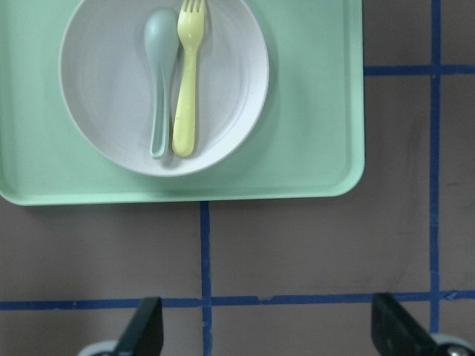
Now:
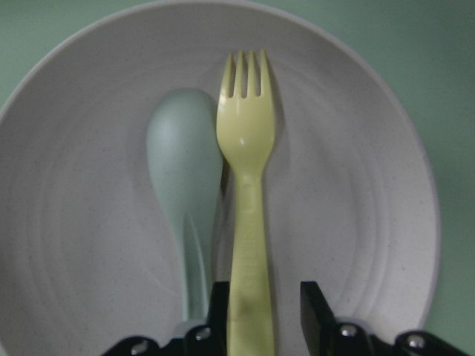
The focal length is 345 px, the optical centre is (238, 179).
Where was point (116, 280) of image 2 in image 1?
[122, 98]
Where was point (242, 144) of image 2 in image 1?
[189, 36]
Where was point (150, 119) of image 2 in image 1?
[147, 19]
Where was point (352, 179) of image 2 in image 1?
[240, 60]
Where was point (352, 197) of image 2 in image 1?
[239, 70]
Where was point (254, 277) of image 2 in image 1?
[188, 98]
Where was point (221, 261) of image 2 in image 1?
[174, 94]
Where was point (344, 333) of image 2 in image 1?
on the gripper
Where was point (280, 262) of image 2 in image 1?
[202, 98]
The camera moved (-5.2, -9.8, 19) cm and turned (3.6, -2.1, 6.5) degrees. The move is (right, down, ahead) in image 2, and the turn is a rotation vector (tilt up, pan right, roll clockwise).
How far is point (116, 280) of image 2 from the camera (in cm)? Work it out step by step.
Match in image 1: (122, 98)
Lens distortion: small
Corrected for the turn = (122, 98) rotated by (-3.6, 2.1, -6.5) degrees = (130, 134)
Parallax in y = 134 - 280 = -146 px
Pixels from centre = 134 - 179 = -45 px
Depth = (focal length * move down - pixels from centre * move ahead) / parallax = (345 * (-9.8) - (-45) * 19) / (-146) = (-3381 - (-855)) / (-146) = -2526 / (-146) = 17.3 cm
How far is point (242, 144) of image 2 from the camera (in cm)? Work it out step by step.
Match in image 1: (189, 36)
Lens distortion: small
Corrected for the turn = (189, 36) rotated by (-3.6, 2.1, -6.5) degrees = (189, 67)
Parallax in y = 67 - 144 = -77 px
Pixels from centre = 67 - 179 = -112 px
Depth = (focal length * move down - pixels from centre * move ahead) / parallax = (345 * (-9.8) - (-112) * 19) / (-77) = (-3381 - (-2128)) / (-77) = -1253 / (-77) = 16.3 cm
